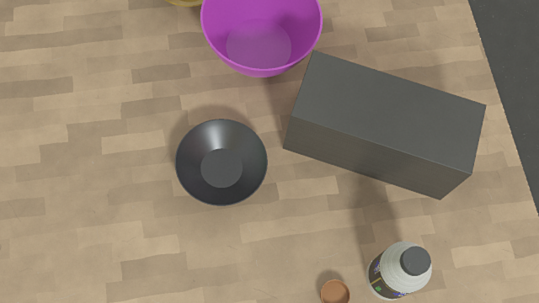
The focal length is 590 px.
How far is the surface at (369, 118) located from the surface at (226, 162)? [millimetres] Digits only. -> 198
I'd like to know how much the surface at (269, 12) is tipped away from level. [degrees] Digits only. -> 62
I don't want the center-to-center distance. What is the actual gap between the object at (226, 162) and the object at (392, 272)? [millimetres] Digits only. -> 165
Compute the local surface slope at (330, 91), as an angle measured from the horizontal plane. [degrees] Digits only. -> 0
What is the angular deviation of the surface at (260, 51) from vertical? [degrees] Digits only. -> 90
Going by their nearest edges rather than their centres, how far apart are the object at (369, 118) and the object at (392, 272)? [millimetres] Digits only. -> 91
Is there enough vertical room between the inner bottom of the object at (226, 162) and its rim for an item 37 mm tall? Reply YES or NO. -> NO
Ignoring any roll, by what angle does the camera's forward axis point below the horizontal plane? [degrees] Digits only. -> 69
